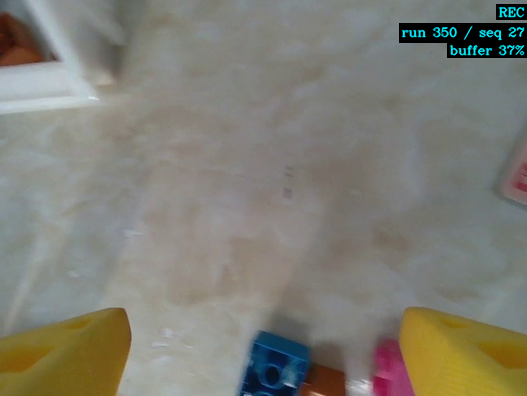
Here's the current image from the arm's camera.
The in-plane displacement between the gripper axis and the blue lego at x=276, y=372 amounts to 0.7 cm to the right and 9.1 cm down.
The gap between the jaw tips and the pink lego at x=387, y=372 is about 11.3 cm.
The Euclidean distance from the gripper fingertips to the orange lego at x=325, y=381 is 11.1 cm.
